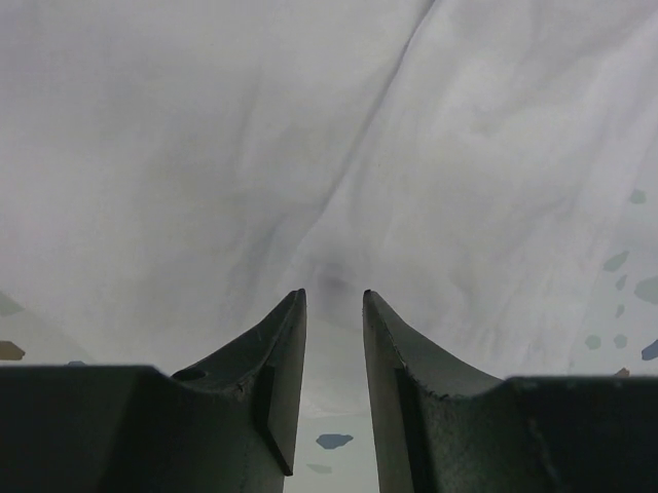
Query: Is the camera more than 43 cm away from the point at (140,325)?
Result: no
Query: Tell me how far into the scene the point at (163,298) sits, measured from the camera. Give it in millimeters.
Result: 182 mm
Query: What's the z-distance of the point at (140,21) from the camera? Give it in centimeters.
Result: 14.4 cm
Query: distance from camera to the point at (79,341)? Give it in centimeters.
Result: 18.5 cm
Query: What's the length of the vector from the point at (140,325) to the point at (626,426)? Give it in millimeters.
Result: 193 mm
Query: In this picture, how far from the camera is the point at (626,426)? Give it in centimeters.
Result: 3.1 cm
